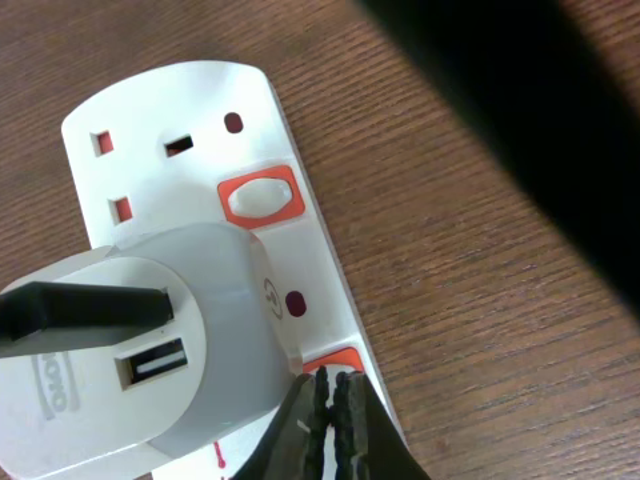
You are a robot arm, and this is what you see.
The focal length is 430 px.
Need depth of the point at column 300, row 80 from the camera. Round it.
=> 0.15 metres
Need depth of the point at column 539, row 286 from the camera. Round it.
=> 0.13 metres
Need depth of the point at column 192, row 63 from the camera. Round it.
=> 0.13 metres
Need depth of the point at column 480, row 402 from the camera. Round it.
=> 0.13 metres
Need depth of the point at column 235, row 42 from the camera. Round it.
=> 0.16 metres
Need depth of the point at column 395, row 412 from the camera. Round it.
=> 0.13 metres
